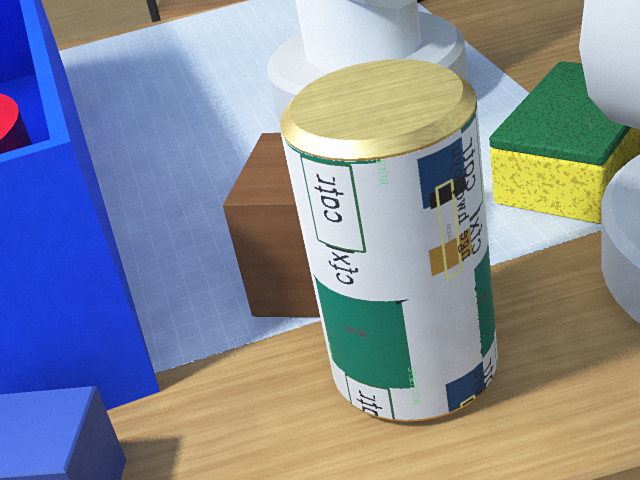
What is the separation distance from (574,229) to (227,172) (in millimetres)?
201

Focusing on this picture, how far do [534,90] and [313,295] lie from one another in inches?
6.45

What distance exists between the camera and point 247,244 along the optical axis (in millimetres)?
403

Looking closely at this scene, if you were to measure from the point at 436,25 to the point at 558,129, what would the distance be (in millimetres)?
160

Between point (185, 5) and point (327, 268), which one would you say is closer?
point (327, 268)

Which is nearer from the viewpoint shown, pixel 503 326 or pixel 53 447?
pixel 53 447

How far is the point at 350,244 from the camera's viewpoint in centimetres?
31.2

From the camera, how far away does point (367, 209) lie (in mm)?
301

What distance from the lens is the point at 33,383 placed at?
0.374m

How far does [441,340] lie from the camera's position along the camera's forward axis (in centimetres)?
33.3

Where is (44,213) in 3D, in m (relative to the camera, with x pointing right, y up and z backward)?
(-0.099, 0.009, -0.339)

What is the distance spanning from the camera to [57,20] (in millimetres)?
2991

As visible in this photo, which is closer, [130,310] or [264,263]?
[130,310]

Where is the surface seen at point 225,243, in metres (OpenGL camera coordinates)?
(-0.048, -0.002, -0.481)

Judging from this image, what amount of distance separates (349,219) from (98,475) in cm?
13.0

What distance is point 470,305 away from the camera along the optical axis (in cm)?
33.3

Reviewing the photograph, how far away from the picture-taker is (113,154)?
0.584m

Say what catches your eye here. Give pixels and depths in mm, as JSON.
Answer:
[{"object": "sponge", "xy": [559, 149], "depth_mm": 429}]
